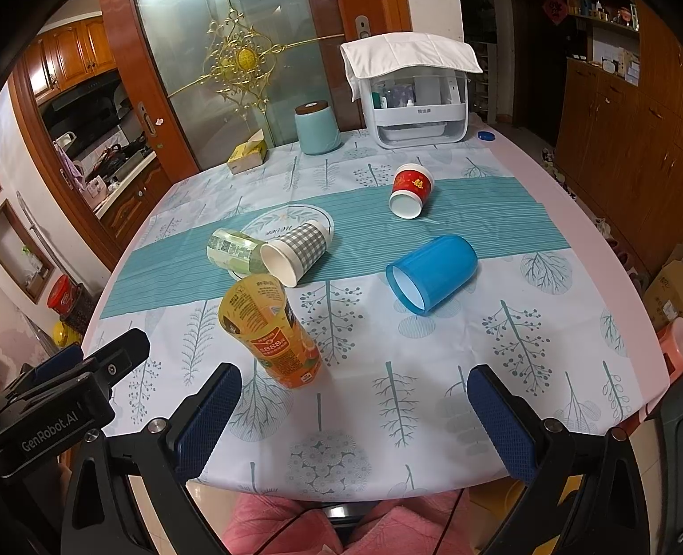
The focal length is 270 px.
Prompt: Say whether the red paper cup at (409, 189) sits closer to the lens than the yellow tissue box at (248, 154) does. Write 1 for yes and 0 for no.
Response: 1

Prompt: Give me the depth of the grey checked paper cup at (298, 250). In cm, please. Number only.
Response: 36.4

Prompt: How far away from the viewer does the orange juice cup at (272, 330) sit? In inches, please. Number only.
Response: 8.3

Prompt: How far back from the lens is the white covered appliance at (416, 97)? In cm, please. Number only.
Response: 53.9

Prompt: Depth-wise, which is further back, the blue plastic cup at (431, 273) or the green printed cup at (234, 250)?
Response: green printed cup

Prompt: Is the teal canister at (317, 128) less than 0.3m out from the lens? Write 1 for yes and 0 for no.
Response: 0

